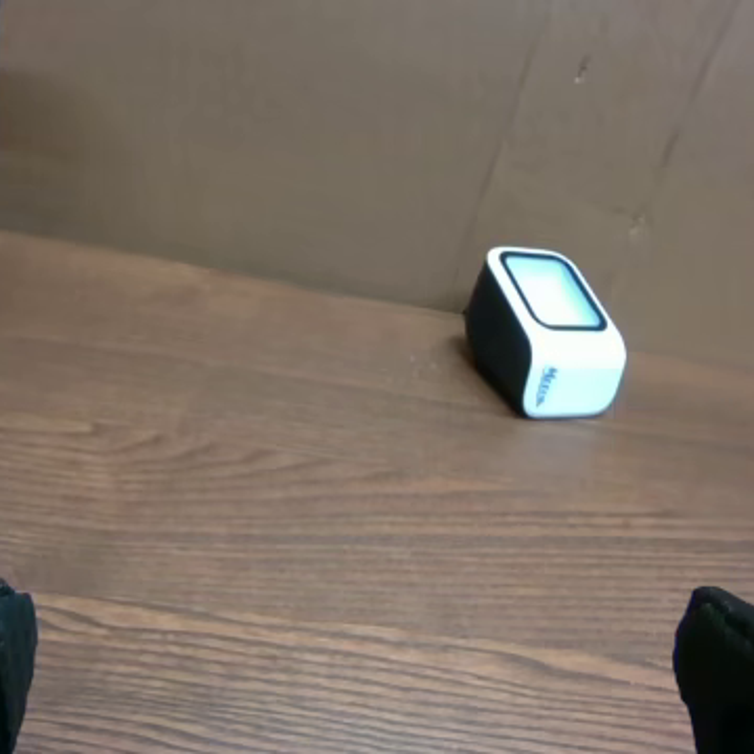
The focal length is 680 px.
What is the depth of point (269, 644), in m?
0.289
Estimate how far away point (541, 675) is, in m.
0.306
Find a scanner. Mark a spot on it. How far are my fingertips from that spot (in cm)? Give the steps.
Where the fingertips would meet: at (338, 619), depth ~ 9.5 cm
Scanner: at (545, 331), depth ~ 48.5 cm
Forward = object depth - fingertip depth = 48.5 - 9.5 = 39.0 cm
Right of the fingertips ~ 14.4 cm
Down from the fingertips ~ -6.7 cm
Straight-line distance = sqrt(forward**2 + right**2 + down**2) = sqrt(39.0**2 + 14.4**2 + (-6.7)**2) = 42.1 cm
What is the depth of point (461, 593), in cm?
33.9
